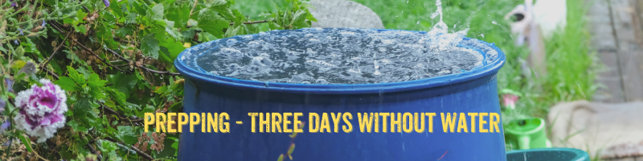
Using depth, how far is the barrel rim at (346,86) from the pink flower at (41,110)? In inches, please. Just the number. 17.9
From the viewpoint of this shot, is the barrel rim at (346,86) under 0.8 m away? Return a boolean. false
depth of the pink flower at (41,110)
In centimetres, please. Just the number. 124.3
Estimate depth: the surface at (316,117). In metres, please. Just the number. 1.363
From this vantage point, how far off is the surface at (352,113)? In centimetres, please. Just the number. 136.0
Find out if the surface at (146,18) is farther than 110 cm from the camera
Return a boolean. true
